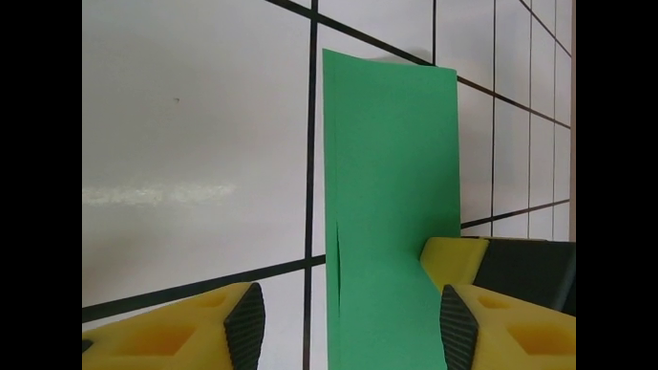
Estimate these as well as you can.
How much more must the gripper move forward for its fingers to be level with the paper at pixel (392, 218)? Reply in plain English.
About 3.6 in.
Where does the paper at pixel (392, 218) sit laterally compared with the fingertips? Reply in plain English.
Approximately 0.8 in to the right.
